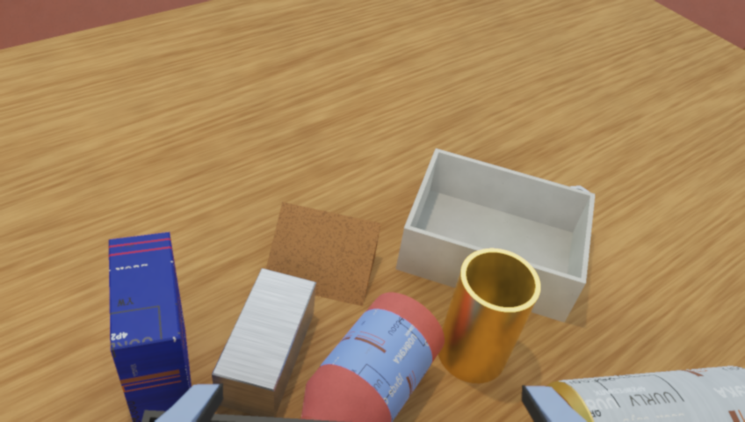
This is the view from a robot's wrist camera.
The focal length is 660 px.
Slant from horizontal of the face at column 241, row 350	0 deg
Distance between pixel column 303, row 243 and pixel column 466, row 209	134 millimeters
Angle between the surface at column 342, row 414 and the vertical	57 deg
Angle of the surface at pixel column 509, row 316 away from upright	1 deg
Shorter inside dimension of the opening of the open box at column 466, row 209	80 millimeters
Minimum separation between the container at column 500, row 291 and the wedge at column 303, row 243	53 millimeters
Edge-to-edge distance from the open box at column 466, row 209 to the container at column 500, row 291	24 millimeters
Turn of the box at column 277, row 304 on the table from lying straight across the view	77 deg
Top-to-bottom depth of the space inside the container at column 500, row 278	71 millimeters
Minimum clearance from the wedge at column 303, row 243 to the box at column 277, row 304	13 millimeters
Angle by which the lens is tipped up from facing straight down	45 deg
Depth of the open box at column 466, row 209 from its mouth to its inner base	39 millimeters
